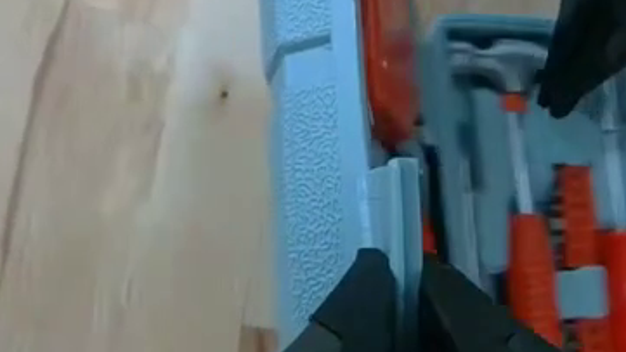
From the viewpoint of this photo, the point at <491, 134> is 10.0 inches away.
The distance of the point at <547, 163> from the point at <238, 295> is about 6.1 inches.
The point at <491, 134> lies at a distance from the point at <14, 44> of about 7.8 inches.
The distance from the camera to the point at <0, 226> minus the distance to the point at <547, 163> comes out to -2.2 inches.
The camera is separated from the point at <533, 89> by 10.3 inches.
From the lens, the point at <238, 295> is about 9.0 inches away.
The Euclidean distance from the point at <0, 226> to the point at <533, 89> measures 9.1 inches.
